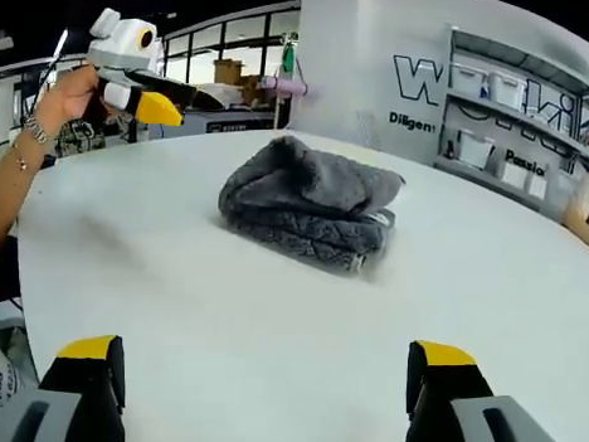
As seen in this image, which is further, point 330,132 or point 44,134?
point 330,132

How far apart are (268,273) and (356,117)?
2.738m

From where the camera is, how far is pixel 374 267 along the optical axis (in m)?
0.279

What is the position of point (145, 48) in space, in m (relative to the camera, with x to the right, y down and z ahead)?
(-0.169, -0.203, 0.226)

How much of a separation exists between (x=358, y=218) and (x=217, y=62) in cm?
311.5

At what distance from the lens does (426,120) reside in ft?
7.681

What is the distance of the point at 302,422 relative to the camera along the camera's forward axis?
120 mm

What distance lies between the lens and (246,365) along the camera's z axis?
0.151m

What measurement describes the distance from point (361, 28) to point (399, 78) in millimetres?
669

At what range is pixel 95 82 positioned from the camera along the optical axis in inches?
8.06

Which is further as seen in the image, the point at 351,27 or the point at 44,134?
the point at 351,27

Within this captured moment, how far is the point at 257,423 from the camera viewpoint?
0.115 metres

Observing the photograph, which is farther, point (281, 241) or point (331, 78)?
point (331, 78)

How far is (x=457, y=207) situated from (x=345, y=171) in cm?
43.7

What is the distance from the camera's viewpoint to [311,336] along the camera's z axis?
7.19 inches

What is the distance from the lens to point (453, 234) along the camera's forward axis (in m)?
0.392

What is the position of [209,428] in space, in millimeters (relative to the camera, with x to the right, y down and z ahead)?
(-42, 113, 106)
